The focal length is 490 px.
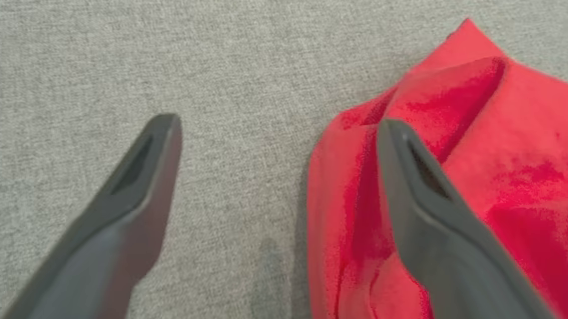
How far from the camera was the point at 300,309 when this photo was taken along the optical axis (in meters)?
0.172

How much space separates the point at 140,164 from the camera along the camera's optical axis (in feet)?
0.290

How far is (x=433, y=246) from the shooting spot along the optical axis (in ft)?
0.259

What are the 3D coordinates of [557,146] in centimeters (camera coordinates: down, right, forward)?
(-0.4, 7.9, 14.5)

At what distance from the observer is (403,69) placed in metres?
0.224

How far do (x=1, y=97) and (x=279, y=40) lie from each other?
111 mm

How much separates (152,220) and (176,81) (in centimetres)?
11.0

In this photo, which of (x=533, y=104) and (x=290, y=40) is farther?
(x=290, y=40)

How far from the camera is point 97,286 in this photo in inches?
2.80

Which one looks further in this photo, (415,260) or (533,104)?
(533,104)

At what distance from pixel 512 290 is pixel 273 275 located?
0.364 ft

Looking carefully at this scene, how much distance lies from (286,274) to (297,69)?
0.275 feet

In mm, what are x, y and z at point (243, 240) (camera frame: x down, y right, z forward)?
(28, -14, 173)

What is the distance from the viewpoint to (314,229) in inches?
6.48

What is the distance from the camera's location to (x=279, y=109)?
0.641 feet

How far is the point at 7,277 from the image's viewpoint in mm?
146

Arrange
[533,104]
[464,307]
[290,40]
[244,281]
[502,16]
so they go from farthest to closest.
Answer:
[502,16], [290,40], [244,281], [533,104], [464,307]

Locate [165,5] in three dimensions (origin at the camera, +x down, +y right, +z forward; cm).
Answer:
(-6.5, -4.9, 19.7)

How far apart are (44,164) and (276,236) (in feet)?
0.273

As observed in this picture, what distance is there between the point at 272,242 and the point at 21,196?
85mm

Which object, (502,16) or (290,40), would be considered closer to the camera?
(290,40)

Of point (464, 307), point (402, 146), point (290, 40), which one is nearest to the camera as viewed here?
point (464, 307)

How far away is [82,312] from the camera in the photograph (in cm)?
6.8
